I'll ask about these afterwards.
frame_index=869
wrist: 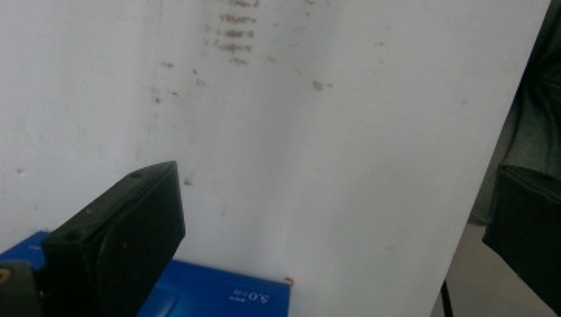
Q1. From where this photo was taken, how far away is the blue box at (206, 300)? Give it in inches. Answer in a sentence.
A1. The blue box at (206, 300) appears at a camera distance of 11.3 inches.

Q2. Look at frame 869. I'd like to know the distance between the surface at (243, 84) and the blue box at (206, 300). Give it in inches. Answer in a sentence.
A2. The Euclidean distance from the surface at (243, 84) to the blue box at (206, 300) measures 7.3 inches.

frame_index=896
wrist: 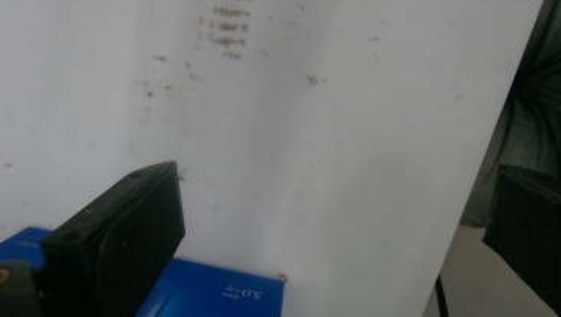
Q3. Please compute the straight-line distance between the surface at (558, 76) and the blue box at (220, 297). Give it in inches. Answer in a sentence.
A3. Measured in 3D, the distance from the surface at (558, 76) to the blue box at (220, 297) is 14.3 inches.

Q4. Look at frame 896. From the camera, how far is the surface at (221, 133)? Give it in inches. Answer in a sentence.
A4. Looking through the camera, the surface at (221, 133) is about 11.5 inches away.

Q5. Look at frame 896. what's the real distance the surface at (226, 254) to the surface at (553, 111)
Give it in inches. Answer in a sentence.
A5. The distance of the surface at (226, 254) from the surface at (553, 111) is about 13.4 inches.

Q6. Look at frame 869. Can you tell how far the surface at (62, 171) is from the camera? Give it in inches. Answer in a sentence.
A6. From where the picture was taken, the surface at (62, 171) is about 12.5 inches away.

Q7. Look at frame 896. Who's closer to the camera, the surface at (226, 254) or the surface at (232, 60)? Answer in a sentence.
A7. Between the surface at (226, 254) and the surface at (232, 60), the one that comes first in depth is the surface at (232, 60).

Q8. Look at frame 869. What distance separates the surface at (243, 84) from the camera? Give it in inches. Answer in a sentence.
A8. In camera coordinates, the surface at (243, 84) has a depth of 11.1 inches.

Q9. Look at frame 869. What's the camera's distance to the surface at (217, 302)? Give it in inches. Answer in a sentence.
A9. Looking through the camera, the surface at (217, 302) is about 11.4 inches away.

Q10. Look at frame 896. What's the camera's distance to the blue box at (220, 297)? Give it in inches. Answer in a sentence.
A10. The photo places the blue box at (220, 297) at a depth of 11.4 inches.

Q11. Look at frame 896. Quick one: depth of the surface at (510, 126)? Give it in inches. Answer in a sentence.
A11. Looking through the camera, the surface at (510, 126) is about 12.3 inches away.

